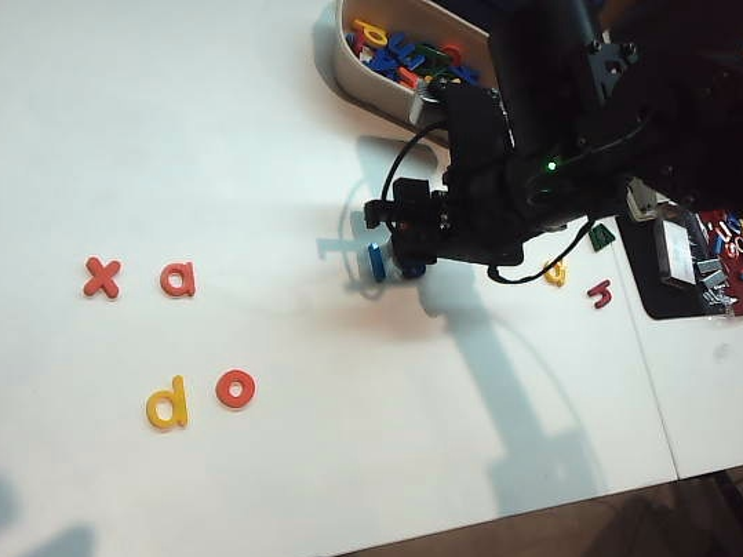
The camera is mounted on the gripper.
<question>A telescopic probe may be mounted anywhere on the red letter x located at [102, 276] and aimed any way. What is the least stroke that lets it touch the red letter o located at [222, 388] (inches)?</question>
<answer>3.3 in</answer>
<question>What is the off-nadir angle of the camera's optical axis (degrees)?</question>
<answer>36°</answer>
